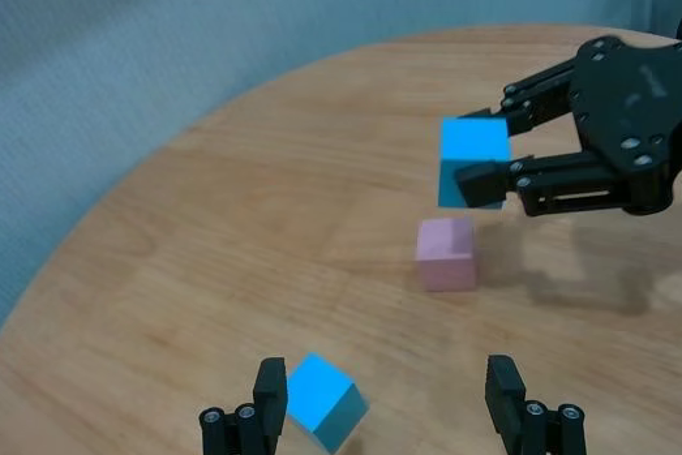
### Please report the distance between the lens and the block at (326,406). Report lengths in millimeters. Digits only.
235

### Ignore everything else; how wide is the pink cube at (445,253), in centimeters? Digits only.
3.1

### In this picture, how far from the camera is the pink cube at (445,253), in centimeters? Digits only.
27.7

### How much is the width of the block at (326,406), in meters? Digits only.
0.039

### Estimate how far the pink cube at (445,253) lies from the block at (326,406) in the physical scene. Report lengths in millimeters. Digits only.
101

